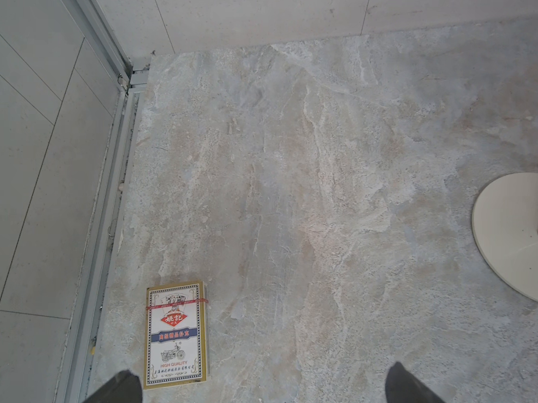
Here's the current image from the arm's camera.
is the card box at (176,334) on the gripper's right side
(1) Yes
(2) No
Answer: 2
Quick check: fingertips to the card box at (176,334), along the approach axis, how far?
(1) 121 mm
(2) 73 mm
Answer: 1
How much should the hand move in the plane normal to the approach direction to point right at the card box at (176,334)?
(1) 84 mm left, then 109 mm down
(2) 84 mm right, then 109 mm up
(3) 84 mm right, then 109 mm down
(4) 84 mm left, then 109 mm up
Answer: 1
